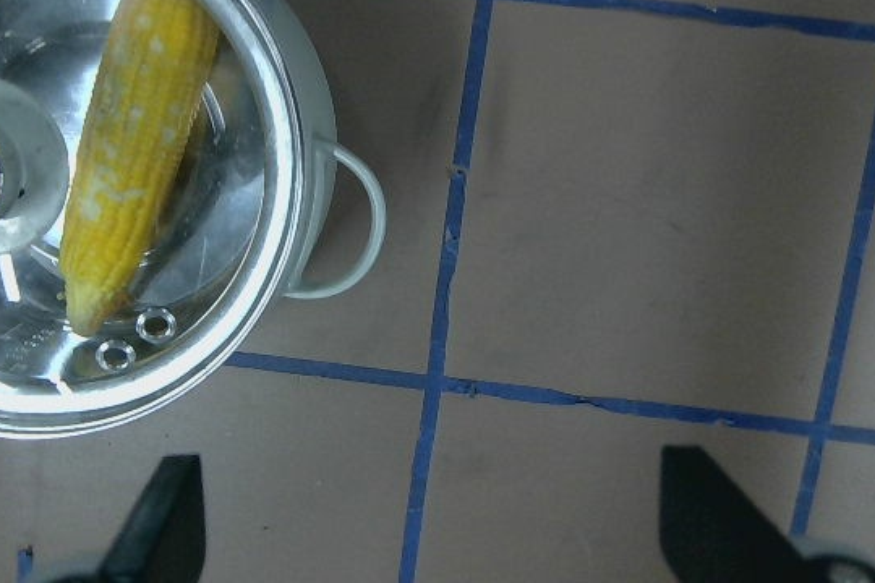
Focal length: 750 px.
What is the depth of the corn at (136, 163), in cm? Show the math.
Real size ≈ 4.6 cm
Opposite edges: (80, 145), (174, 176)
Size in pixels = √((174 − 80)² + (176 − 145)²) = 99 px
Distance = focal length × real size / size in pixels = 750 × 4.6 / 99 = 34.8 cm
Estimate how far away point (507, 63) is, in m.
0.434
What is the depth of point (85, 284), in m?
0.367
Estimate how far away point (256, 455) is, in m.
0.470
